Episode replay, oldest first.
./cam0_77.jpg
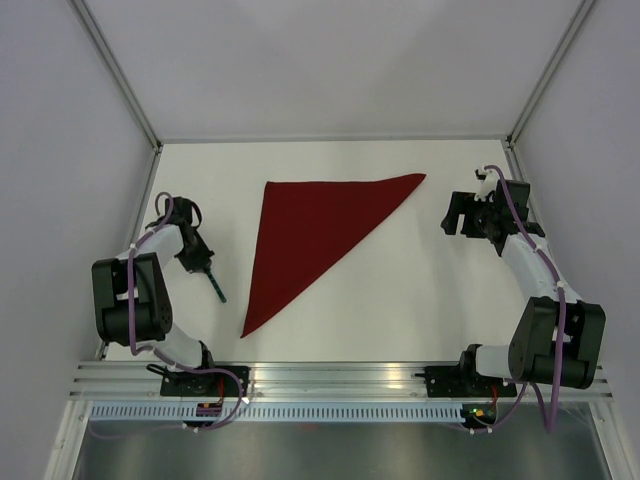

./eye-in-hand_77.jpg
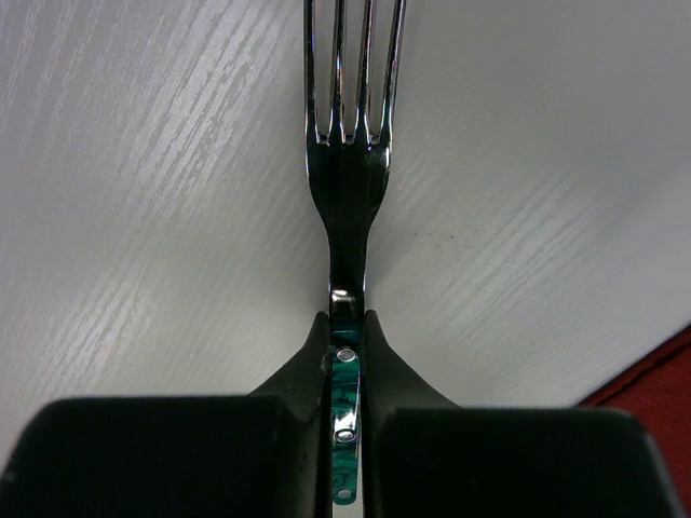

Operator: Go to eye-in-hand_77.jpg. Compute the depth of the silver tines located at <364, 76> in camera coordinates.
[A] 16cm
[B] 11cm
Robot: [B] 11cm
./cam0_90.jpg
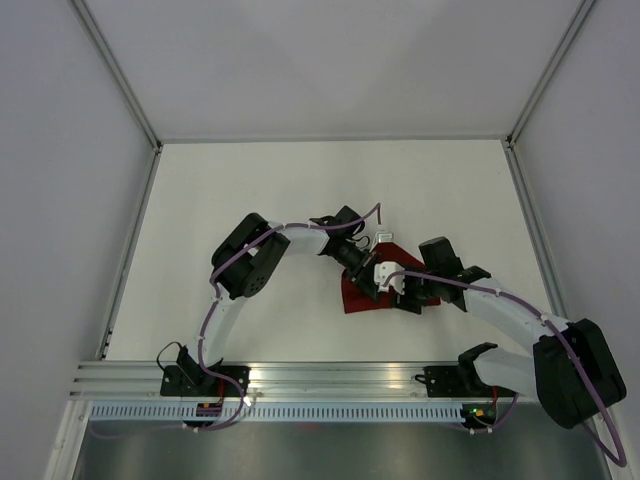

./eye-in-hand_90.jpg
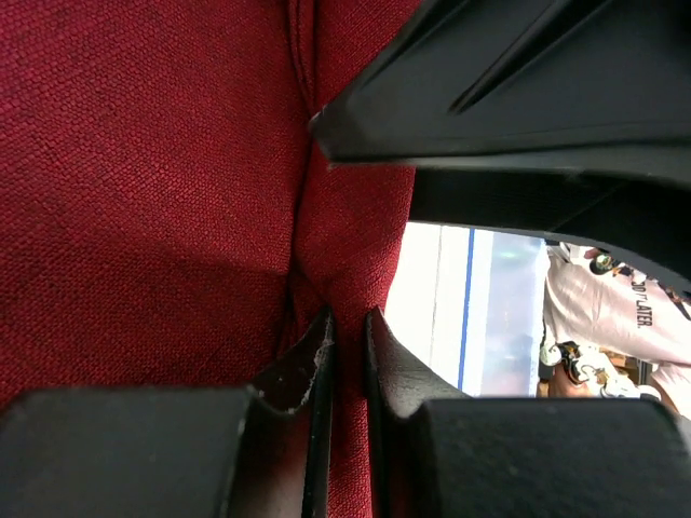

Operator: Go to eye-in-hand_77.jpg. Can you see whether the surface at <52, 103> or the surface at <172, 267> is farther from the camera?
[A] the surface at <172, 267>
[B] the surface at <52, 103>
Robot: [A] the surface at <172, 267>
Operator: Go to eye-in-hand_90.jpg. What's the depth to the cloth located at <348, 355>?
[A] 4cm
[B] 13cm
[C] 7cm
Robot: [B] 13cm
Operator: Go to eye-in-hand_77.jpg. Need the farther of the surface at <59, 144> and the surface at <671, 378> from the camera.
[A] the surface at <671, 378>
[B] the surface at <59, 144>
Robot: [A] the surface at <671, 378>
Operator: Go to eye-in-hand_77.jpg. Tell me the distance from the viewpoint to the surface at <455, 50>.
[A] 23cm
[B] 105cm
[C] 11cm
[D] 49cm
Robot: [C] 11cm
